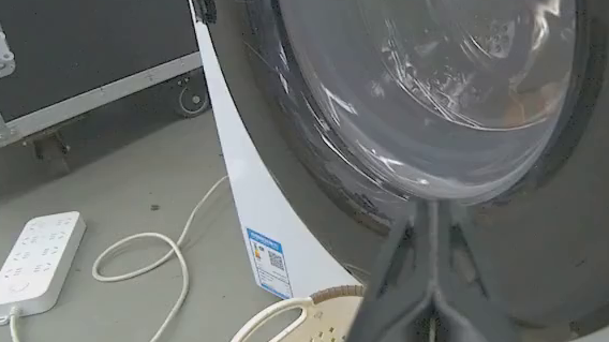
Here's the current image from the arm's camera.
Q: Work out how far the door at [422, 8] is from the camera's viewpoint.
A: I'd estimate 17.3 inches.
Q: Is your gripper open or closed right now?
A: My gripper looks closed.
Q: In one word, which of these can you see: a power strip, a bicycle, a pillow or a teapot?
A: Power strip
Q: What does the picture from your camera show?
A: It shows a close view of a front-loading washing machine's round door, with a grey floor, a white cable and a black wheeled case nearby.
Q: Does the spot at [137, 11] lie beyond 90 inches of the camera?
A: No
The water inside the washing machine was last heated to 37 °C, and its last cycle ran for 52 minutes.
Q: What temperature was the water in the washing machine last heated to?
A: 37 °C
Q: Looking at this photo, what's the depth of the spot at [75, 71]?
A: Estimated at 47.0 inches.
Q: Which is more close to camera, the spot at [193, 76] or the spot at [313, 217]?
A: The spot at [313, 217] is closer.
